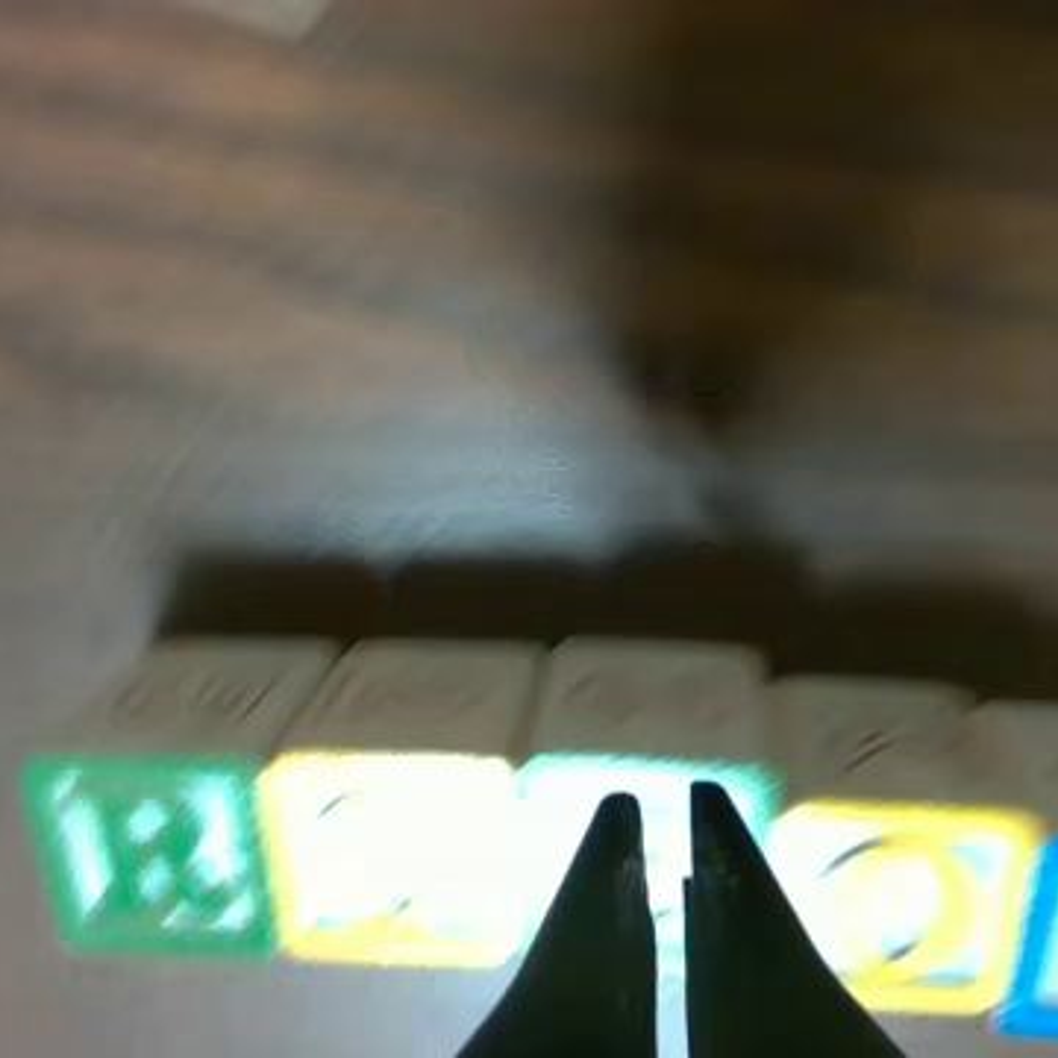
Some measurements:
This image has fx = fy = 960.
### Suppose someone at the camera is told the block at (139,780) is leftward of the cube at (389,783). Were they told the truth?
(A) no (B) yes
B

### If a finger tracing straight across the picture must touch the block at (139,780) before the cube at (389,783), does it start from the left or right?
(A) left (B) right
A

